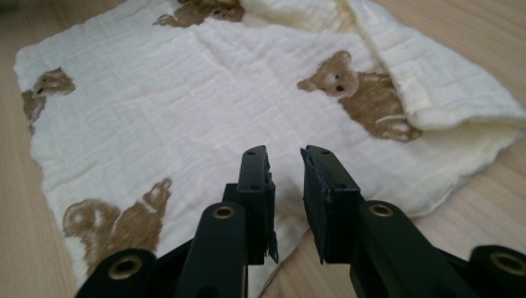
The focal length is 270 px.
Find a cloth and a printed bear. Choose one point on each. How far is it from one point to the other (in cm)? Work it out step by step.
Cloth: at (154, 98), depth ≈ 18.9 cm
Printed bear: at (364, 90), depth ≈ 17.0 cm
Offset in the image plane ≈ 14.0 cm
Depth offset = 18.9 − 17.0 = 1.9 cm
Distance = √(offset in the image plane² + depth offset²) = √(14.0² + 1.9²) = 14.1 cm
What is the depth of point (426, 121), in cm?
14.7
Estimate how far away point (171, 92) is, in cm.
18.9
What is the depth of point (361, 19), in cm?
20.0
